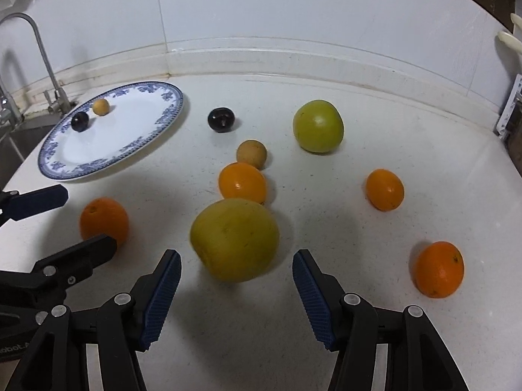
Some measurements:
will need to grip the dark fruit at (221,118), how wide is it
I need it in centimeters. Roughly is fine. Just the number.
3
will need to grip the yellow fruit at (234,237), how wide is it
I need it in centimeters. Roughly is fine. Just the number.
4
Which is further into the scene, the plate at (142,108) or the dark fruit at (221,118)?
plate
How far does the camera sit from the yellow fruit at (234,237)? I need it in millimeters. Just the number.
112
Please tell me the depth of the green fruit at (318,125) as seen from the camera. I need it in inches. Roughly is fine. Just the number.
7
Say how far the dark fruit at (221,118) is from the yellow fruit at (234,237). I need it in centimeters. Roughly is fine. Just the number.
15
